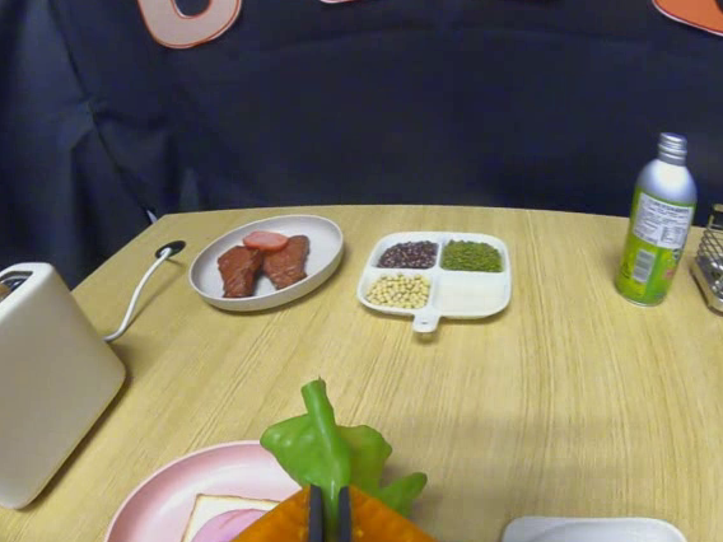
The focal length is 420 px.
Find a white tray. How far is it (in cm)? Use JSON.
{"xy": [470, 294], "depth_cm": 42.4}
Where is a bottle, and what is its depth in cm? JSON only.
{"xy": [662, 199], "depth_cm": 27.7}
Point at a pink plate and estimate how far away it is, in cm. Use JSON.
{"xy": [233, 468], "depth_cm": 28.9}
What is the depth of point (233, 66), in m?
0.684
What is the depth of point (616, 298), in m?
0.385
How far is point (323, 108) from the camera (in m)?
0.692
